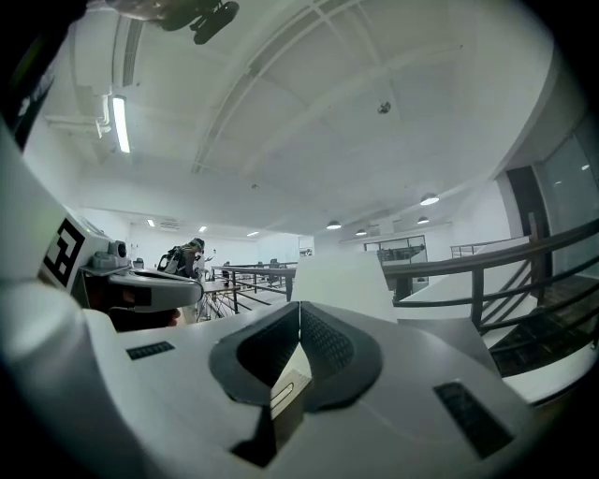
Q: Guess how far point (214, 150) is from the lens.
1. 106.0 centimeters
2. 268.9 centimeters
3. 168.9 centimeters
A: 2
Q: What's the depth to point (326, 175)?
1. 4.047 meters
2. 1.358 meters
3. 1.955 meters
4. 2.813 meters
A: 1
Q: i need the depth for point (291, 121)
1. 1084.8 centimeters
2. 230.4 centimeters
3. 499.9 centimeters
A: 2
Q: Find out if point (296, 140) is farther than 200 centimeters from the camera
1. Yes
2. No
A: 1
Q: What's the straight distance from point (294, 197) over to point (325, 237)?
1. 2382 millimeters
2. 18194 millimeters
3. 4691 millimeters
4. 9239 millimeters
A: 1
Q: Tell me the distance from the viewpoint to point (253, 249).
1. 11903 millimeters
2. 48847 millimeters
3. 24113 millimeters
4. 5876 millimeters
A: 4
